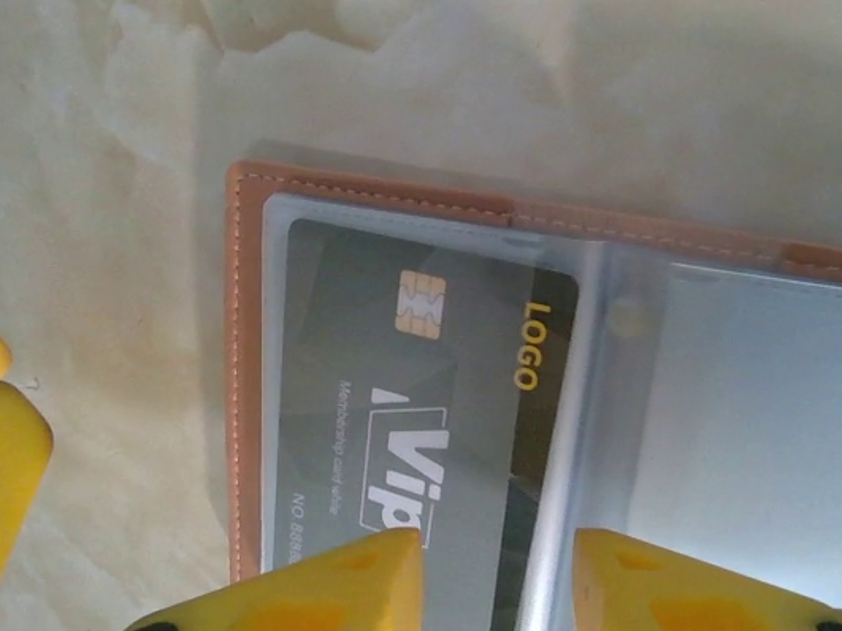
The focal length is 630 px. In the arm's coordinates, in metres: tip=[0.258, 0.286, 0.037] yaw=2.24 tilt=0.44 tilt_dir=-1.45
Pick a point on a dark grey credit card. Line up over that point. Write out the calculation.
Dark grey credit card: at (422, 371)
Spot straight below the gripper: (537, 502)
Gap right in the picture ≈ -0.022 m
Gap up in the picture ≈ 0.022 m
Picture right, in the arm's axes = (cos(yaw), sin(yaw)) = (cos(2.24), sin(2.24)) = (-0.620, 0.784)
Picture up, in the arm's axes = (-sin(yaw), cos(yaw)) = (-0.784, -0.620)
Move = gap right · picture right + gap up · picture up = -0.022 · (-0.620, 0.784) + 0.022 · (-0.784, -0.620) = (-0.004, -0.031) m
Goal = tip + move = (0.258, 0.286) + (-0.004, -0.031) = (0.254, 0.255) m
Length of the move = √((-0.004)² + (-0.031)²) = 0.031 m
Lined up already (within 0.02 m)? 0.031 ≥ 0.02, so no
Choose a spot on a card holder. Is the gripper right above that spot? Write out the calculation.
Card holder: at (782, 413)
Spot straight below the gripper: (537, 502)
Gap right in the picture ≈ 0.037 m
Gap up in the picture ≈ 0.021 m
Picture right, in the arm's axes = (cos(yaw), sin(yaw)) = (cos(2.24), sin(2.24)) = (-0.620, 0.784)
Picture up, in the arm's axes = (-sin(yaw), cos(yaw)) = (-0.784, -0.620)
Move = gap right · picture right + gap up · picture up = 0.037 · (-0.620, 0.784) + 0.021 · (-0.784, -0.620) = (-0.039, 0.016) m
Goal = tip + move = (0.258, 0.286) + (-0.039, 0.016) = (0.219, 0.302) m
Length of the move = √((-0.039)² + 0.016²) = 0.042 m
Lined up (within 0.02 m)? 0.042 ≥ 0.02, so no
